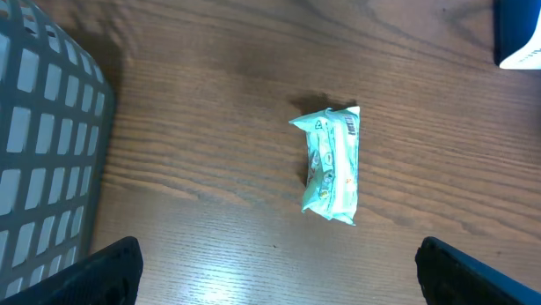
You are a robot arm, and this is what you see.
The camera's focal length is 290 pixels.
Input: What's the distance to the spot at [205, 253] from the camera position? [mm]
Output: Approximately 310mm
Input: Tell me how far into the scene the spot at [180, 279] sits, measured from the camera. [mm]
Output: Approximately 307mm
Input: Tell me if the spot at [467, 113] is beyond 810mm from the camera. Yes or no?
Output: No
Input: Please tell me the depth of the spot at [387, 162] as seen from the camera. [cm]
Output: Approximately 32cm
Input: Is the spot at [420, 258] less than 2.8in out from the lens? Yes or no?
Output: No
